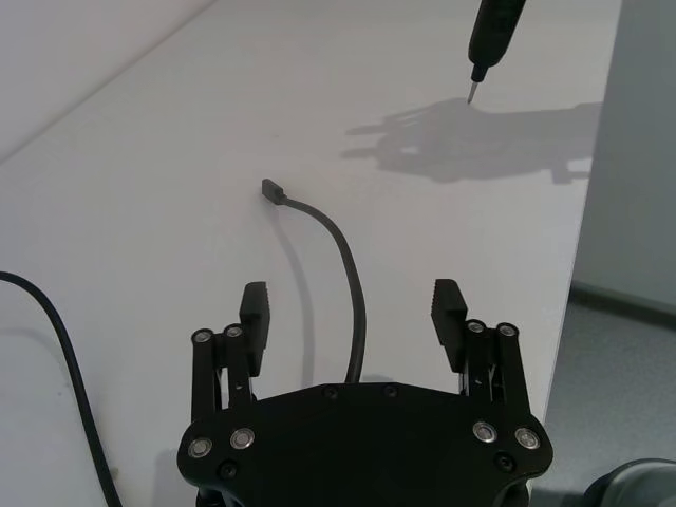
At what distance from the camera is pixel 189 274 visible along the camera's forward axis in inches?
11.75

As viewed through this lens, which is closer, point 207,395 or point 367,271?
point 207,395

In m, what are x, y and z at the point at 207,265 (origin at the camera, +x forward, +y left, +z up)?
(0.301, 0.094, -0.007)

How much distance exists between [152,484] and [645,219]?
93.2cm

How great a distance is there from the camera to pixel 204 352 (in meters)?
0.145

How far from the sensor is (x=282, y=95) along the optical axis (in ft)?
1.478

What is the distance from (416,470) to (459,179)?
256 millimetres

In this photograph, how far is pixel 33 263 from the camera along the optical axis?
0.318 meters

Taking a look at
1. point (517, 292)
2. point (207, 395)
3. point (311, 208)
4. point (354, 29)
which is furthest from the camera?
point (354, 29)

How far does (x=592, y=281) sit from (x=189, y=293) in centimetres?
96.4

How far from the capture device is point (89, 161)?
41.3 centimetres

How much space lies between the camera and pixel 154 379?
0.243 metres

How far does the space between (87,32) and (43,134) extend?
0.449 ft

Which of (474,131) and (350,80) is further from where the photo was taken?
(350,80)

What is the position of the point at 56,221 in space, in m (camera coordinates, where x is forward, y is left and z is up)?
(0.353, 0.241, 0.029)

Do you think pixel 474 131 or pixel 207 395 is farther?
pixel 474 131

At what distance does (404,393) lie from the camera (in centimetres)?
11.3

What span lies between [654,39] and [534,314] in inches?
25.41

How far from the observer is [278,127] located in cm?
40.7

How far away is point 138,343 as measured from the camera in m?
0.262

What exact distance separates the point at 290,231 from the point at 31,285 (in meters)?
0.190

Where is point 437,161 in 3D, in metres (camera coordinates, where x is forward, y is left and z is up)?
(0.332, -0.081, 0.075)

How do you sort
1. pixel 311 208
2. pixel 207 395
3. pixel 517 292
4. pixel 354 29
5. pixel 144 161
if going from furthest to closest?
1. pixel 354 29
2. pixel 144 161
3. pixel 311 208
4. pixel 517 292
5. pixel 207 395
